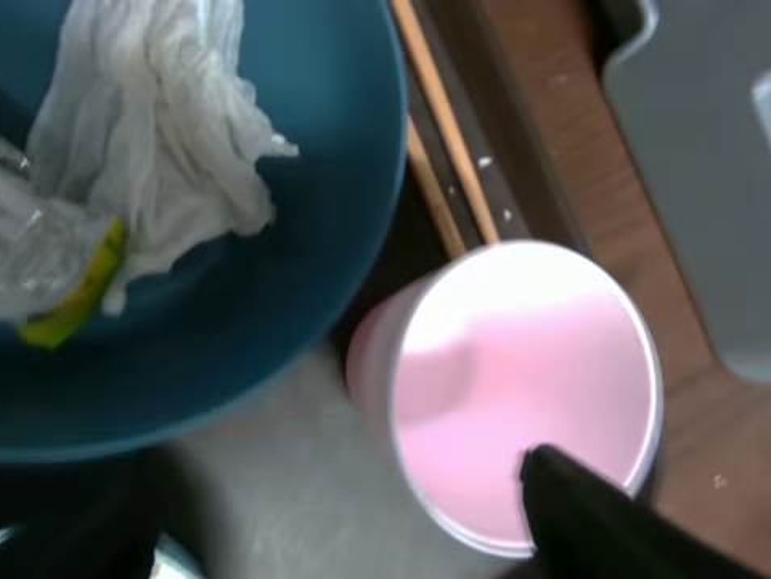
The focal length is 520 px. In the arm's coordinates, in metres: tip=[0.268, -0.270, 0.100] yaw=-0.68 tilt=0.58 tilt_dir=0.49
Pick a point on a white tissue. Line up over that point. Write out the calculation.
White tissue: pixel (151, 137)
Going straight down, the gripper lands at: (267, 399)
Error right in the image ≈ -0.042 m
Error up in the image ≈ 0.089 m
Image right, in the arm's axes = (cos(yaw), sin(yaw)) = (cos(-0.68), sin(-0.68)) = (0.778, -0.629)
Image up, in the arm's axes = (-sin(yaw), cos(yaw)) = (0.629, 0.778)
Move = error right × image right + error up × image up = -0.042 × (0.778, -0.629) + 0.089 × (0.629, 0.778) = (0.023, 0.096) m
Target = tip + move = (0.268, -0.270) + (0.023, 0.096) = (0.291, -0.174) m
Length of the move = √(0.023² + 0.096²) = 0.099 m
Lined up to begin with (within 0.02 m)? 0.099 ≥ 0.02, so no
